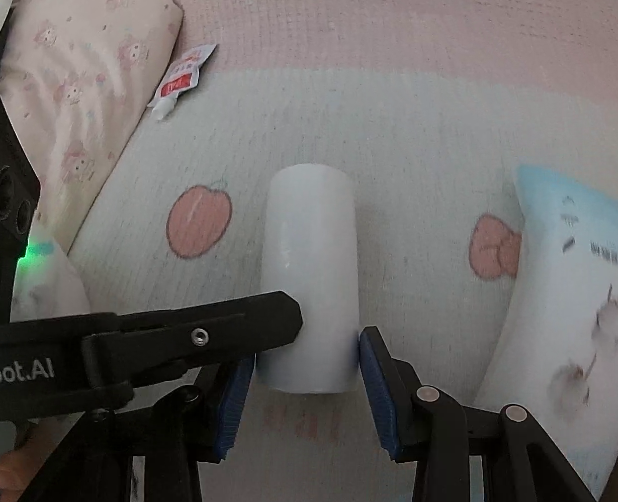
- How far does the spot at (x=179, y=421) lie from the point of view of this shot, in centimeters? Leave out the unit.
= 6.9
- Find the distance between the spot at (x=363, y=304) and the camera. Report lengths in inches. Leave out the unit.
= 6.4
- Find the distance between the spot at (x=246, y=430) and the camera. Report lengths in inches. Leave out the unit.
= 6.0
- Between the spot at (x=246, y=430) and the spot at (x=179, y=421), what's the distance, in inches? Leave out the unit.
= 3.9
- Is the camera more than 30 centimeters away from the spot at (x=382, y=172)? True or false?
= False
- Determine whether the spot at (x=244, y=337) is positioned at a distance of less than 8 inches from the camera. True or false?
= True
